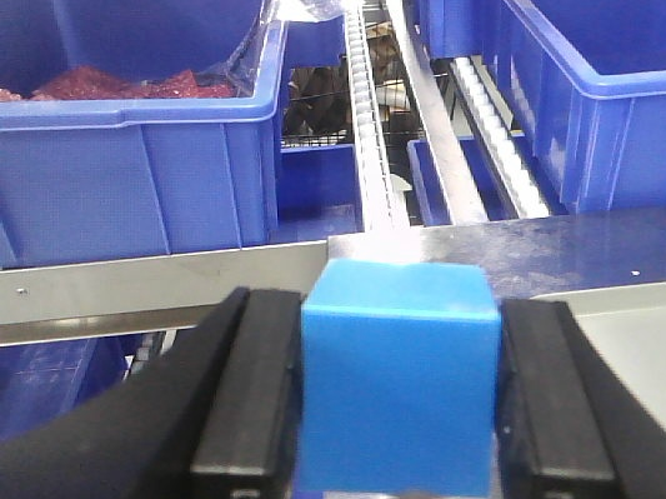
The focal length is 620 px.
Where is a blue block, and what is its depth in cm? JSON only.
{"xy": [401, 339], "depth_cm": 10.4}
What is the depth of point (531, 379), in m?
0.09
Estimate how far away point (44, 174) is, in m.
0.50
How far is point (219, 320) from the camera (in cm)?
10.6
